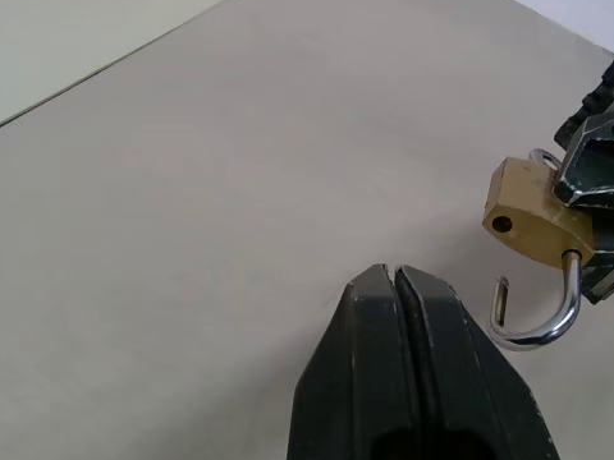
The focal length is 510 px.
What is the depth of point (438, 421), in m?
0.060
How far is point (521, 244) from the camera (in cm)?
12.2
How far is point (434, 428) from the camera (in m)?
0.060
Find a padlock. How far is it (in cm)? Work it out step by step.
Pixel: (532, 214)
Edges: (493, 177), (588, 257)
Apparent span = √((588 − 493)² + (257 − 177)²) = 124 px
True span ≈ 2.9 cm
Depth = focal length × true span / apparent span = 510 × 2.9 / 124 = 11.9 cm
